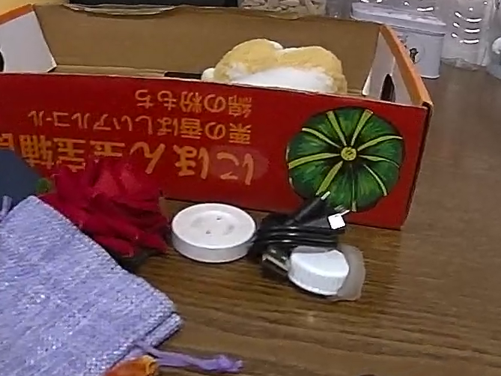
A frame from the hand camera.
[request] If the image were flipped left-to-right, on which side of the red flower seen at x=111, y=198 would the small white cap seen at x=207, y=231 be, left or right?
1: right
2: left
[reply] 2: left
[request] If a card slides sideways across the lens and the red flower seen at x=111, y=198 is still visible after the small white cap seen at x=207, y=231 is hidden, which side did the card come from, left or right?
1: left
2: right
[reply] 2: right
